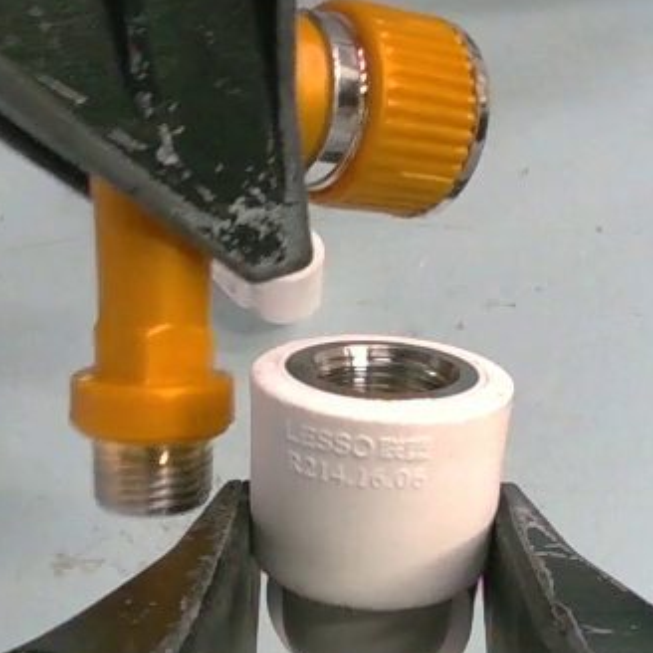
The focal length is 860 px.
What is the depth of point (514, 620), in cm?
10.7
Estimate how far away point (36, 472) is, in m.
0.410
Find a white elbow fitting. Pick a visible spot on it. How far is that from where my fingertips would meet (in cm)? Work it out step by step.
Where the fingertips would meet: at (380, 498), depth ≈ 14.9 cm
White elbow fitting: at (379, 409), depth ≈ 10.9 cm
Forward = object depth - fingertip depth = 10.9 - 14.9 = -4.0 cm
Right of the fingertips ≈ 0.1 cm
Down from the fingertips ≈ -1.6 cm
Distance = √(forward² + right² + down²) = √((-4.0)² + 0.1² + (-1.6)²) = 4.3 cm
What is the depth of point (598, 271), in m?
0.377
